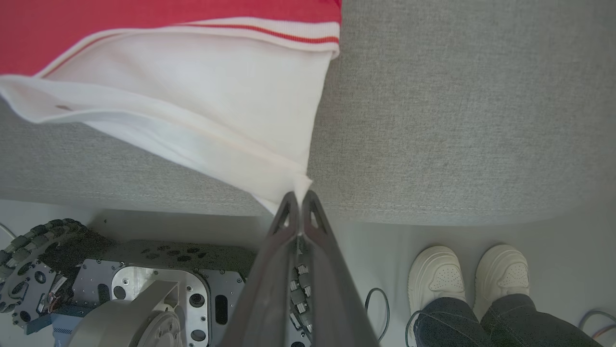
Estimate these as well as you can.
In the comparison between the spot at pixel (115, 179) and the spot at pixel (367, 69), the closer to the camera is the spot at pixel (367, 69).
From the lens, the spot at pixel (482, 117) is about 14 cm away.
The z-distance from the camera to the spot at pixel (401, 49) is 14 cm.
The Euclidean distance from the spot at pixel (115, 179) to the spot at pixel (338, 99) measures 16 cm.
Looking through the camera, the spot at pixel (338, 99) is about 14 cm away.
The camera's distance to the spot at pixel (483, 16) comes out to 13 cm.
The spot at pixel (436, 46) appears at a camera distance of 14 cm.
